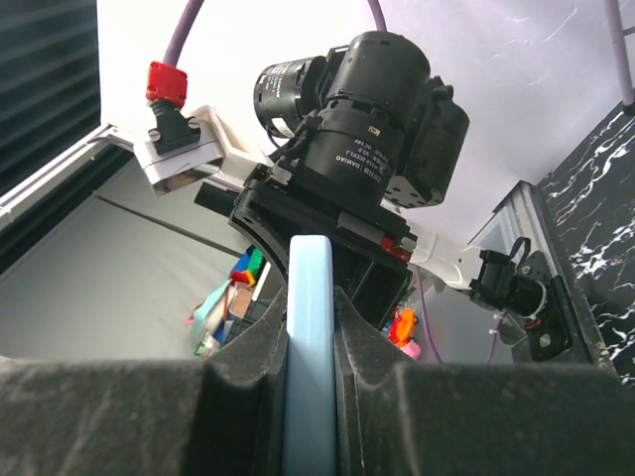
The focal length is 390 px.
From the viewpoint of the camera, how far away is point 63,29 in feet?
7.627

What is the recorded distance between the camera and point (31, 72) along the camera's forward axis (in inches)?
87.68

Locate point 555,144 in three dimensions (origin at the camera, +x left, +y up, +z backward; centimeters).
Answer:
(-46.1, 19.0, -74.9)

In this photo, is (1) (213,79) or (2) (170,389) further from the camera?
(1) (213,79)

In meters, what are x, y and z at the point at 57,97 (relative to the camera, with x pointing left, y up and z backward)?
(1.702, 0.941, -2.507)

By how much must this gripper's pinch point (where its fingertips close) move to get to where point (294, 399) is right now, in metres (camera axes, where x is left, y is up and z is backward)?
(0.004, -0.014, 0.066)

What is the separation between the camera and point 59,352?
2.673 meters

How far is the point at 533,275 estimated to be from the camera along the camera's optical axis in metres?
0.662

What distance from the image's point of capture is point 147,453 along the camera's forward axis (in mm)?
30

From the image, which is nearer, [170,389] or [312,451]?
[170,389]

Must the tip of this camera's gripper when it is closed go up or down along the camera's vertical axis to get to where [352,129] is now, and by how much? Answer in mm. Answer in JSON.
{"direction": "up", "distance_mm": 83}

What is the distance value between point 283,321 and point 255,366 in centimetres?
3.0

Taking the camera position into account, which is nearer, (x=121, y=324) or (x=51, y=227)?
(x=121, y=324)

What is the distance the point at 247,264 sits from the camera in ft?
10.011

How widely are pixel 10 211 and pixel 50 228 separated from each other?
2922mm

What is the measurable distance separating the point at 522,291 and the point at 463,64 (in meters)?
0.411

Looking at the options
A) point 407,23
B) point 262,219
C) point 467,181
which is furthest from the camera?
point 467,181

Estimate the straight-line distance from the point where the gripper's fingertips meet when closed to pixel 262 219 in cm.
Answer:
6.1

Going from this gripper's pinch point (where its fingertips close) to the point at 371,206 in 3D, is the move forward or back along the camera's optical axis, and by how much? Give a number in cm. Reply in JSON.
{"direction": "forward", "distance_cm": 5.9}

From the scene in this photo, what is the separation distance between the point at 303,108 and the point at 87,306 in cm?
317.8

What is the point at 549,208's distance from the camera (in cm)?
70.6

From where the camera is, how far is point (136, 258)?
10.473 ft

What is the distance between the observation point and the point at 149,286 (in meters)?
3.091

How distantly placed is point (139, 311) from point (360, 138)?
312.5 cm

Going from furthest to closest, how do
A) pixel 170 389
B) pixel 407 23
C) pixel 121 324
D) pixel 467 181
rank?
pixel 121 324, pixel 467 181, pixel 407 23, pixel 170 389

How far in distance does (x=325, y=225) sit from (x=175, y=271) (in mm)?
3251

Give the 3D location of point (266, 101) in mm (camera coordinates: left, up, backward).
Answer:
(38, 104, -288)
